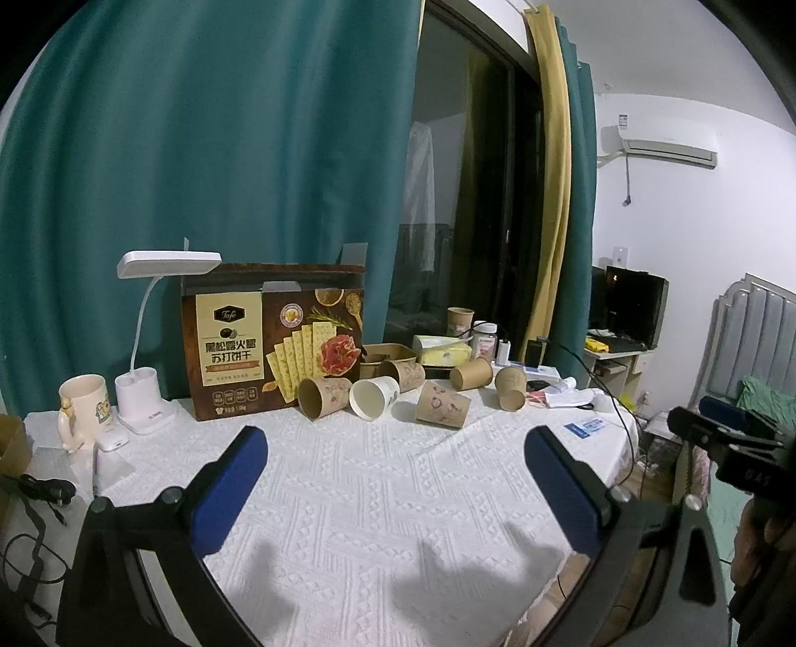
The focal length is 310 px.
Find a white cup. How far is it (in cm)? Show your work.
Location: (371, 396)
Edges: (359, 380), (386, 407)
Size in the image = √((386 - 359)² + (407 - 380)²) = 38 px
True size ≈ 6.9 cm
Distance = focal length × true size / size in the image = 310 × 6.9 / 38 = 56.3 cm
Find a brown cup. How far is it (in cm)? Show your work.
Location: (322, 396)
Edges: (324, 378), (324, 415)
Size in the image = 415 - 378 = 37 px
True size ≈ 6.4 cm
Distance = focal length × true size / size in the image = 310 × 6.4 / 37 = 53.6 cm
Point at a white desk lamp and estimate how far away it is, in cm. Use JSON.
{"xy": [145, 412], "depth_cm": 38.1}
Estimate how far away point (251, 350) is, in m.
0.47
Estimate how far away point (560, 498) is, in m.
0.08
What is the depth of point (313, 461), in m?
0.40
